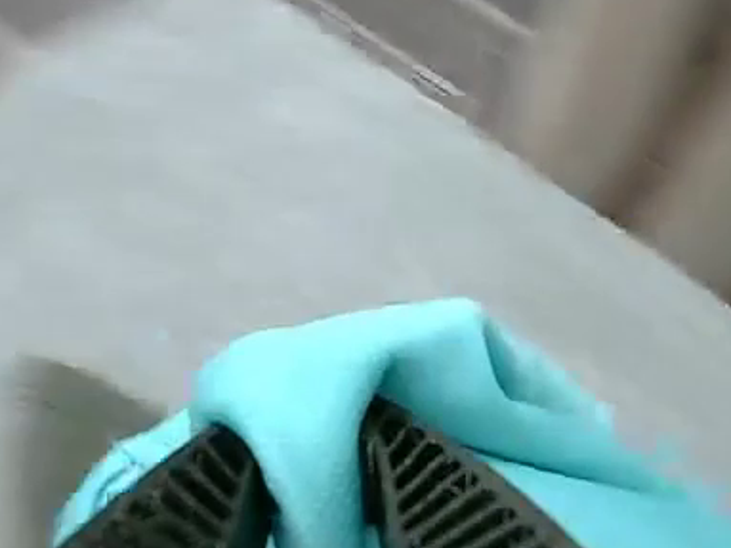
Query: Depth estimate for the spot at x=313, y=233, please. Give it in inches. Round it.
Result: around 16 inches
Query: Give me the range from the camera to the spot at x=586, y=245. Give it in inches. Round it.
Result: around 16 inches
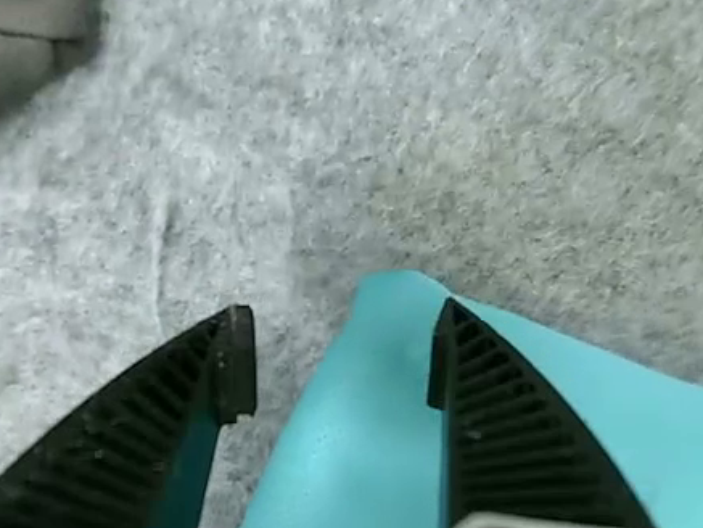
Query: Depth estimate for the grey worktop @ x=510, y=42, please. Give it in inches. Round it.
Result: around 5 inches
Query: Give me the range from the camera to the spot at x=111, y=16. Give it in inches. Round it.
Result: around 5 inches
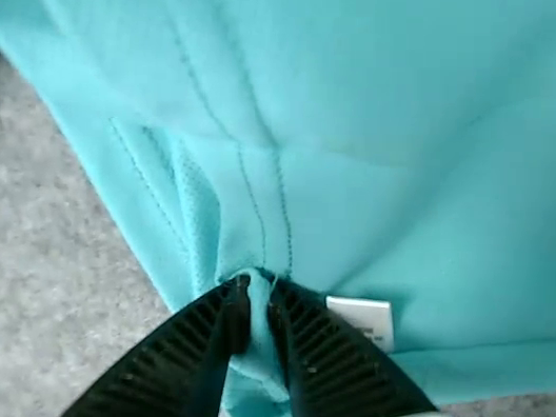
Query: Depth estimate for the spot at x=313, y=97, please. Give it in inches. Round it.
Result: around 4 inches
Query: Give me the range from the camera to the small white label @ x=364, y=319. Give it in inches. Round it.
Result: around 5 inches
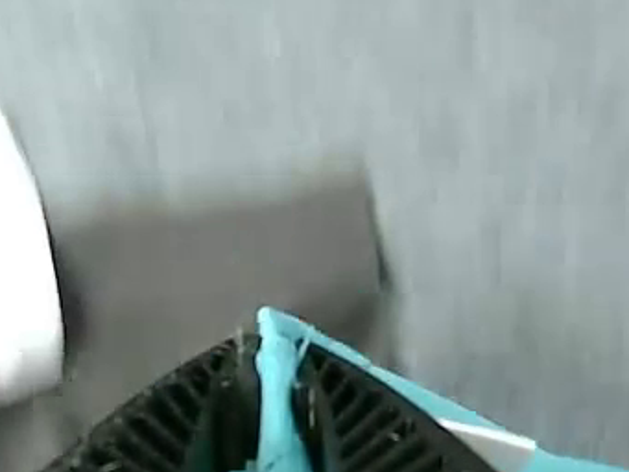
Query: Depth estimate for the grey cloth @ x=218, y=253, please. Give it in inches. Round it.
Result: around 11 inches
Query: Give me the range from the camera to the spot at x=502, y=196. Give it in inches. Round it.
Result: around 10 inches
